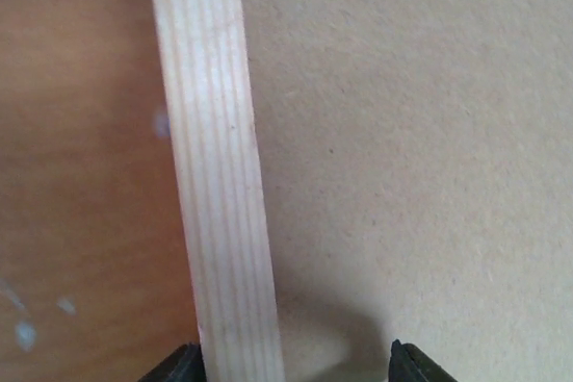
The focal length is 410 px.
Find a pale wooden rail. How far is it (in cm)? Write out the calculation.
Position in the image: (217, 230)
Edges: (183, 224), (264, 213)
Size in the image = √((264 − 183)² + (224 − 213)²) = 82 px
True size ≈ 1.6 cm
Distance from the camera = focal length × true size / size in the image = 410 × 1.6 / 82 = 8.0 cm
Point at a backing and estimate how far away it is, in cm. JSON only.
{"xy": [431, 157], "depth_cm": 10.7}
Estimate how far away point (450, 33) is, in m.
0.104
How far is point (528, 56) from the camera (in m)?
0.111
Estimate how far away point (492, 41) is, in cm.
10.8
